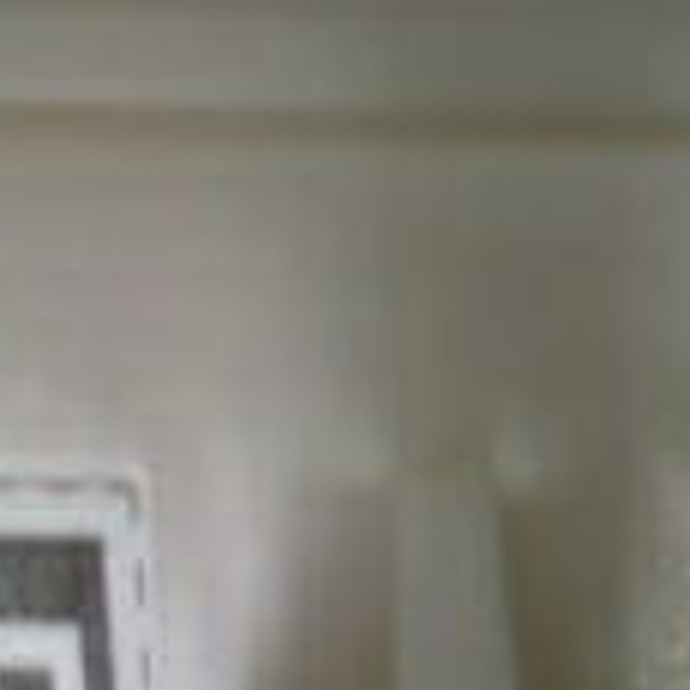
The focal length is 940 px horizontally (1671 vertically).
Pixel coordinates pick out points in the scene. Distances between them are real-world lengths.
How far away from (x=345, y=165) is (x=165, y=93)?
13 mm

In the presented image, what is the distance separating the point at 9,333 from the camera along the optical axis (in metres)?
0.072

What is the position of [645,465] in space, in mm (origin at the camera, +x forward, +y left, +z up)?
(72, -23, -5)

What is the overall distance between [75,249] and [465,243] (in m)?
0.029

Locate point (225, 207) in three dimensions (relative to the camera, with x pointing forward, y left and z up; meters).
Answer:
(0.069, 0.009, 0.006)

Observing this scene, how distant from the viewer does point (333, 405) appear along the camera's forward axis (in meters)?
0.072

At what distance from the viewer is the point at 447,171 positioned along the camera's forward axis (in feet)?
0.221

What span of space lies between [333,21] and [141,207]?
0.016 m

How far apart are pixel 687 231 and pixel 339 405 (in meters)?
0.026

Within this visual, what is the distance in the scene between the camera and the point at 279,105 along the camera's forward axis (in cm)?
6.7

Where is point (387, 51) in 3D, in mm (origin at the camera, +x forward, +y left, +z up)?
(65, -3, 11)

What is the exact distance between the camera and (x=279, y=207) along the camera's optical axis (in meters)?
0.069

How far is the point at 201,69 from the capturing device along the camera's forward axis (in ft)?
0.218

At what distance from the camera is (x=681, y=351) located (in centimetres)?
7.0

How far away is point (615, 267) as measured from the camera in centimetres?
6.9

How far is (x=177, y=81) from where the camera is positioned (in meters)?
0.067

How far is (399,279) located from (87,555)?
29mm
